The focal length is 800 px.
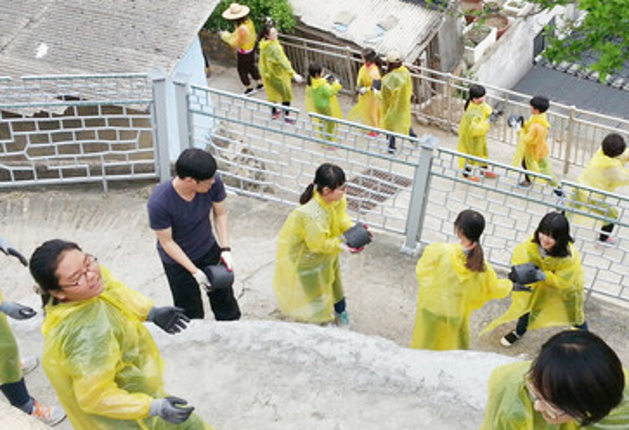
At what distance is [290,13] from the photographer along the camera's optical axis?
1245 cm

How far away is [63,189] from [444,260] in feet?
13.6

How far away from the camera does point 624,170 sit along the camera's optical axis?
712 cm

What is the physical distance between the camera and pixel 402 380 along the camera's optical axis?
4386mm

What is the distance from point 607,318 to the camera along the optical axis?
617cm

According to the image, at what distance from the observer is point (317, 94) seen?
383 inches

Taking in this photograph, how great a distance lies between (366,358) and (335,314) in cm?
135

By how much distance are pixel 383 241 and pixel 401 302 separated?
0.76 metres

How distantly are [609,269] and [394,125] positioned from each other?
14.5 ft

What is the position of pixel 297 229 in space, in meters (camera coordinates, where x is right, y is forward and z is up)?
(-0.11, 5.20, -0.10)

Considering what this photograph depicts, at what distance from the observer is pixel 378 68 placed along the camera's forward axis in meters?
10.3

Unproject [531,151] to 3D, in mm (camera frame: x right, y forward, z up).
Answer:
(2235, 8153, 657)

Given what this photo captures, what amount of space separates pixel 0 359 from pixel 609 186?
5318 millimetres

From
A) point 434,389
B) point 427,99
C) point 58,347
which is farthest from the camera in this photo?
point 427,99

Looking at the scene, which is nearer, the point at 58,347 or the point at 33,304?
the point at 58,347

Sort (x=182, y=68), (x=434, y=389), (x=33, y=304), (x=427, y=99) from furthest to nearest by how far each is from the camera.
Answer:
(x=427, y=99), (x=182, y=68), (x=33, y=304), (x=434, y=389)

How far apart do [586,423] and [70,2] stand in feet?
25.1

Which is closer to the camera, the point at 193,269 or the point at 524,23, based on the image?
the point at 193,269

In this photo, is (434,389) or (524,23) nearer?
(434,389)

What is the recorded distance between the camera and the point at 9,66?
25.1 ft

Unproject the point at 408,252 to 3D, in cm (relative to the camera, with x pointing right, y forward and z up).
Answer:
(78, 667, -31)

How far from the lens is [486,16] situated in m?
5.53

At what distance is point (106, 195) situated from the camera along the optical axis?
7459 mm
